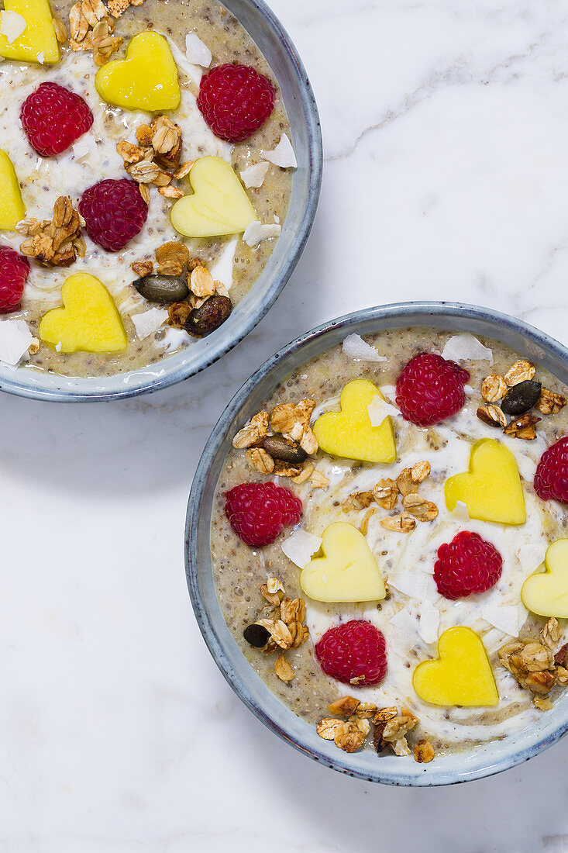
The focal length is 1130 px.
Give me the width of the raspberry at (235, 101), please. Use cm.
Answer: 2 cm
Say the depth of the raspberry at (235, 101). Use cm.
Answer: 32 cm
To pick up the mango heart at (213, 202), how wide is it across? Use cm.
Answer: 2 cm
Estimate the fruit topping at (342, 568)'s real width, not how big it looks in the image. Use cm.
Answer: 2 cm
